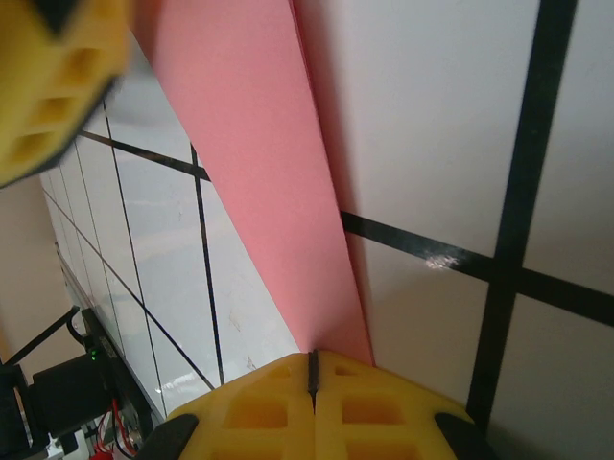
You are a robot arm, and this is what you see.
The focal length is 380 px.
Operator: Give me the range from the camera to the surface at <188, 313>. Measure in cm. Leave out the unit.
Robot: 16.9
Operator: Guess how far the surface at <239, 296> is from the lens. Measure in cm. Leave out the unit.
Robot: 12.4
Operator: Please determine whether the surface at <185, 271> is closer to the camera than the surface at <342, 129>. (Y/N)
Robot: N
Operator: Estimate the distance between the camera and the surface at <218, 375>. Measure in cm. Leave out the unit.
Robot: 16.0
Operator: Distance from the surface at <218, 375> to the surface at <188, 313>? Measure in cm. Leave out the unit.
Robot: 3.0
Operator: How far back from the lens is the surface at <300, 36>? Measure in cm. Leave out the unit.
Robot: 7.2
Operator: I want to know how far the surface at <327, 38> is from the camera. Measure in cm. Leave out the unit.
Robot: 6.8
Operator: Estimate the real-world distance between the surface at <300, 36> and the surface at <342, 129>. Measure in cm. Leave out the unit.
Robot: 2.0
